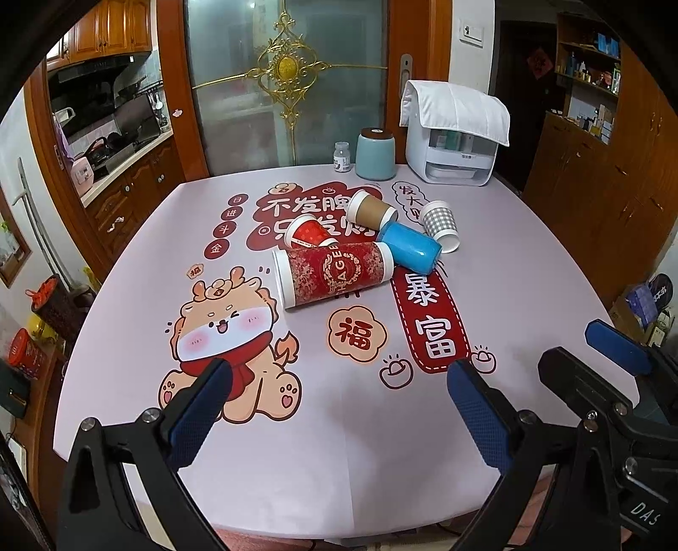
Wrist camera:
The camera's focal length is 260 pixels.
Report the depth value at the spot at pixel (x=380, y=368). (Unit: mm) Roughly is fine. 326 millimeters.
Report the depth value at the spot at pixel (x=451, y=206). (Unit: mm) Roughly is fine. 606 millimeters.
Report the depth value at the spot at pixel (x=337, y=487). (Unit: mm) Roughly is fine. 225 millimeters.
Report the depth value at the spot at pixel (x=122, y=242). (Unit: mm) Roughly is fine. 1185 millimeters.
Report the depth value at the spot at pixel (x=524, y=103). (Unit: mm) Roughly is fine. 1744 millimeters.
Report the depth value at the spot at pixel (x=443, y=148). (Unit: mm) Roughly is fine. 599 millimeters.
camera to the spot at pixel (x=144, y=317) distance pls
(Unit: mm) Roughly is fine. 377 millimeters.
